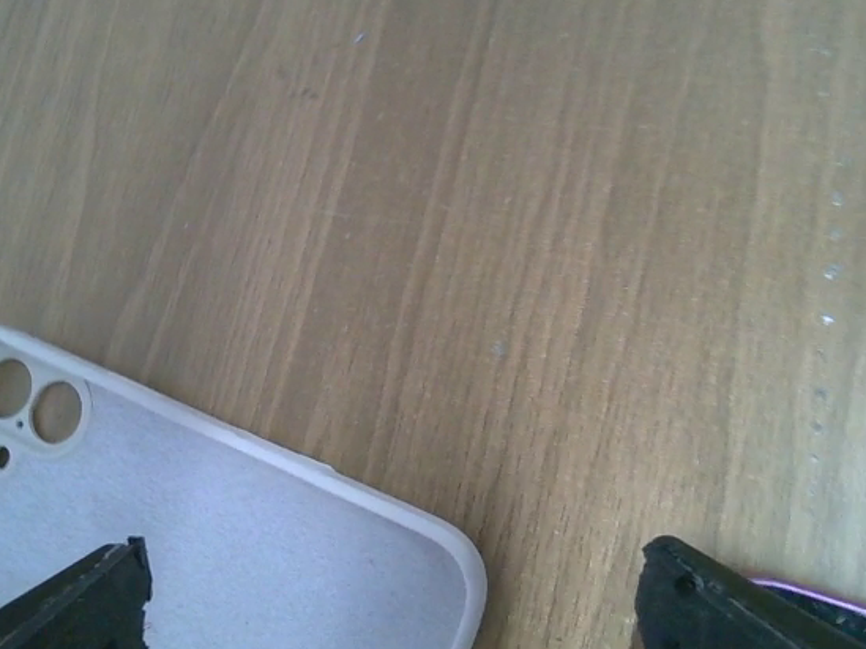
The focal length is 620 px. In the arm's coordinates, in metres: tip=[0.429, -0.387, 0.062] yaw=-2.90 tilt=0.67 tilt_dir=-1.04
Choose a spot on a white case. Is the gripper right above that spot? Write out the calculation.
White case: pixel (316, 602)
Going straight down, the gripper lands at: (432, 548)
Offset right in the image: about -0.027 m
Offset up in the image: about -0.012 m
Image right, in the arm's axes = (cos(yaw), sin(yaw)) = (cos(-2.90), sin(-2.90)) = (-0.971, -0.239)
Image up, in the arm's axes = (-sin(yaw), cos(yaw)) = (0.239, -0.971)
Move = offset right * image right + offset up * image up = -0.027 * (-0.971, -0.239) + (-0.012) * (0.239, -0.971) = (0.023, 0.018) m
New position = tip + move = (0.429, -0.387) + (0.023, 0.018) = (0.452, -0.369) m
Distance to move = sqrt(0.023^2 + 0.018^2) = 0.029 m
Lined up (within 0.02 m)? 0.029 >= 0.02, so no
